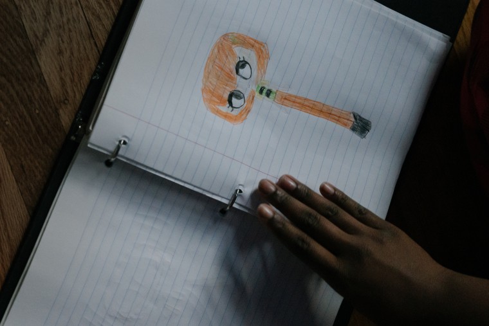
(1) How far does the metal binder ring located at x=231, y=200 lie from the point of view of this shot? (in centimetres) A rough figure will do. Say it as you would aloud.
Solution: Fifty-five centimetres.
